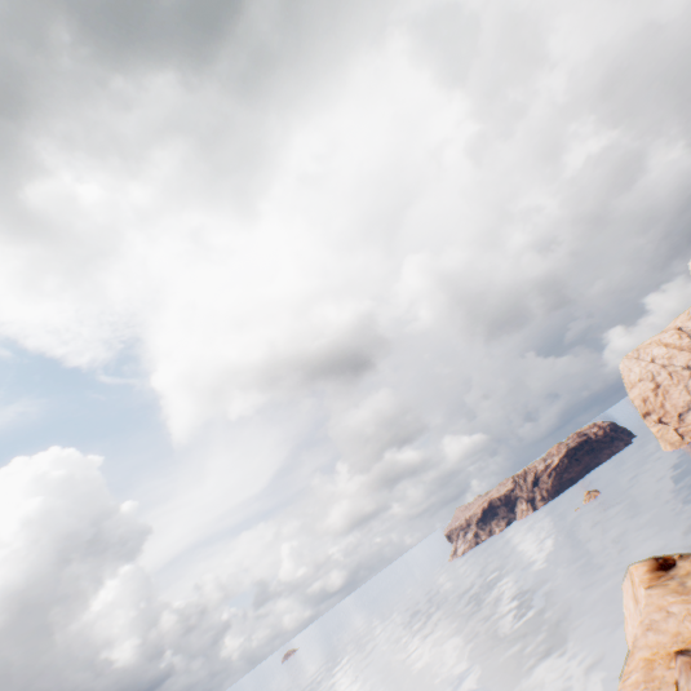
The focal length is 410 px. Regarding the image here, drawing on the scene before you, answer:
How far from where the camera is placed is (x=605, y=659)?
2303 inches

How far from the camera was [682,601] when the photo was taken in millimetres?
16548

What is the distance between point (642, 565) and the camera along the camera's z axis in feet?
71.6

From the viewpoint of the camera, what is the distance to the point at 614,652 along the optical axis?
192 feet

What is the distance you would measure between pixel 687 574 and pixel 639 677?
19.0 ft

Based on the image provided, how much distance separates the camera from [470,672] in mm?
81654

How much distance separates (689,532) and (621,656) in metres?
30.7

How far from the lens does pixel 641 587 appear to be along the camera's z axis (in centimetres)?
2075

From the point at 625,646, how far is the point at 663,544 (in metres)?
27.7

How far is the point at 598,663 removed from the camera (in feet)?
192

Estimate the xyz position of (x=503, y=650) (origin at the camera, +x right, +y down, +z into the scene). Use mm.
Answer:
(28290, 55470, 80980)

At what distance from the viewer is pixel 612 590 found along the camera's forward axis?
244 feet

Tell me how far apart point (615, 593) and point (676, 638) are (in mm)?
72891

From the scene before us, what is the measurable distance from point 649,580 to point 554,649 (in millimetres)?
64888

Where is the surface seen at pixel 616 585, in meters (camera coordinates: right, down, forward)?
(45.20, 40.02, 75.11)

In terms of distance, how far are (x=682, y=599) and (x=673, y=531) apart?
8132cm

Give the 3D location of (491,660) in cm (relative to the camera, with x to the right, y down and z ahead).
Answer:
(2594, 5690, 8027)

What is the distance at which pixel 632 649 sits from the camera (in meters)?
16.6
